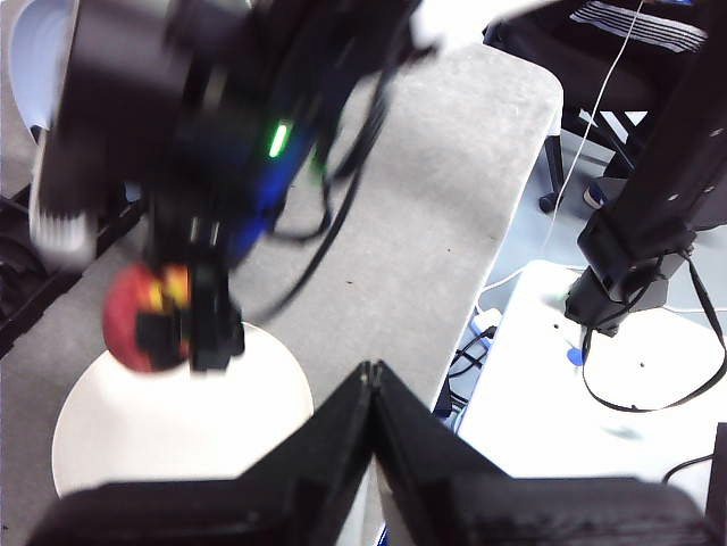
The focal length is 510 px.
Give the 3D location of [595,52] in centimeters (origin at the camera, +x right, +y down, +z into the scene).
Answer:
(63.2, -62.4, 146.4)

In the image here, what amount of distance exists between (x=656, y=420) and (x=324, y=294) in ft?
1.137

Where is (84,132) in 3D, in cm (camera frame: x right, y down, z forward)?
(-11.7, -5.8, 21.2)

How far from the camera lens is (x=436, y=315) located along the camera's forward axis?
0.537 m

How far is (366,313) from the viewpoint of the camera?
0.529m

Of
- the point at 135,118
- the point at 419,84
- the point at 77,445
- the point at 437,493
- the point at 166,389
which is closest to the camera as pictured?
the point at 437,493

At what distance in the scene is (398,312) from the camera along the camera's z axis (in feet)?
1.750

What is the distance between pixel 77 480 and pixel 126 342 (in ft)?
0.591

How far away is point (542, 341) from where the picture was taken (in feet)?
1.748

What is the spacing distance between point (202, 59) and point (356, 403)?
0.558 ft

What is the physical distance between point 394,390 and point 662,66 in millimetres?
1646

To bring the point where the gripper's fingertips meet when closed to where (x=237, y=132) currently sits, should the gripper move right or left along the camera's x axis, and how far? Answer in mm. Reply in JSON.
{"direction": "left", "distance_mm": 60}

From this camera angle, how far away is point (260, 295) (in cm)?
52.4

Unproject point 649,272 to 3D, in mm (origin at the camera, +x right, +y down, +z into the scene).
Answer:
(240, -1, 450)

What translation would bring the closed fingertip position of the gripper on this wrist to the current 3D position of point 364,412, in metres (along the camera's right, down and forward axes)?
(-0.002, 0.002, -0.026)

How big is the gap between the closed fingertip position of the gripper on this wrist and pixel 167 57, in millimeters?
158

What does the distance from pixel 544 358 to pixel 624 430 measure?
95 millimetres

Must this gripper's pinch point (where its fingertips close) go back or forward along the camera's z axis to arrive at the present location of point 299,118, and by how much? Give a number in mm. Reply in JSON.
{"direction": "forward", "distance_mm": 106}

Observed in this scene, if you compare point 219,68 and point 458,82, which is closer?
point 219,68

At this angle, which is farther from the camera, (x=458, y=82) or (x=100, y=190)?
(x=458, y=82)

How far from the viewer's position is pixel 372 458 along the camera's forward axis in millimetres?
119

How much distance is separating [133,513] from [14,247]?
0.544 meters

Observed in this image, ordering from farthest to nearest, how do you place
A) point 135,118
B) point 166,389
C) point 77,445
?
point 166,389
point 77,445
point 135,118

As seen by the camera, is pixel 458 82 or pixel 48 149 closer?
pixel 48 149

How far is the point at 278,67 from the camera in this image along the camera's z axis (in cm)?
22.2

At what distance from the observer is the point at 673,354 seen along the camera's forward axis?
0.542m

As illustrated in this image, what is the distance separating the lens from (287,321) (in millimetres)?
512
